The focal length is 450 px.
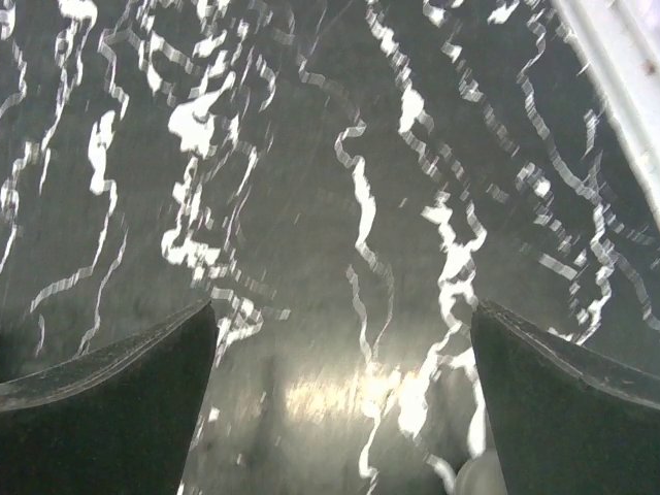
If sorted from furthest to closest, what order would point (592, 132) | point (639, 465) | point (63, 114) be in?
point (63, 114)
point (592, 132)
point (639, 465)

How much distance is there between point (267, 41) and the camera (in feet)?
0.942

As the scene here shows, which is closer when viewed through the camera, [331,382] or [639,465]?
[639,465]

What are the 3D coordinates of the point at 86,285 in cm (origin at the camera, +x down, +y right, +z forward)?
(1.8, -11.9, 22.2)

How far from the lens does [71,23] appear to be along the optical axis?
305 millimetres

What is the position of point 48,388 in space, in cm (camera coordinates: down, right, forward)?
(2.4, -4.8, 7.8)

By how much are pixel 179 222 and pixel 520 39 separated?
23.4 centimetres

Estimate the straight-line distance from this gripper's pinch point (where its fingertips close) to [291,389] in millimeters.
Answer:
65

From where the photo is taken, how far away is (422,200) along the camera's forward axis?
0.231 metres

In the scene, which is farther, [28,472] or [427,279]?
[427,279]

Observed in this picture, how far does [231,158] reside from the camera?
0.249 meters

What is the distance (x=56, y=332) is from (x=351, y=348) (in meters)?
0.138

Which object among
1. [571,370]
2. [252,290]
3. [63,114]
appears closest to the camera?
[571,370]

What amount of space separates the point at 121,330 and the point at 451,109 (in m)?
0.209

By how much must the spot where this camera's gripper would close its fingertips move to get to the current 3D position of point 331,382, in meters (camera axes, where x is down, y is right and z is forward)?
(0.038, -0.004, 0.046)

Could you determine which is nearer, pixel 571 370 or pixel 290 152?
pixel 571 370

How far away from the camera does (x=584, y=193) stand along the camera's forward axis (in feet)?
0.747

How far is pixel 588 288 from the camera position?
0.206m

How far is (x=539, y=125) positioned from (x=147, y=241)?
0.222 meters

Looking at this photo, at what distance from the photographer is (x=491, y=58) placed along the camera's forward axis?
0.271 metres

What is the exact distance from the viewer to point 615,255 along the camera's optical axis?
0.212 metres

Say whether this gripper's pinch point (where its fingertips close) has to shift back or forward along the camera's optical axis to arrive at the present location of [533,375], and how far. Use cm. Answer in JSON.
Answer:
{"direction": "back", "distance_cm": 5.2}

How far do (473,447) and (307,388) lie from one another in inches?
2.89

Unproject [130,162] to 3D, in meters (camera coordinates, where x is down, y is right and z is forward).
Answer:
(-0.047, -0.111, 0.252)

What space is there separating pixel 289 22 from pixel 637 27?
0.239 meters

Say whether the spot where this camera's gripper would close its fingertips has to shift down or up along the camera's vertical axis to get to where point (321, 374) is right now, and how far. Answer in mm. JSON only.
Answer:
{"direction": "down", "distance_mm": 35}

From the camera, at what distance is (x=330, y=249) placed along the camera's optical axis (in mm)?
222
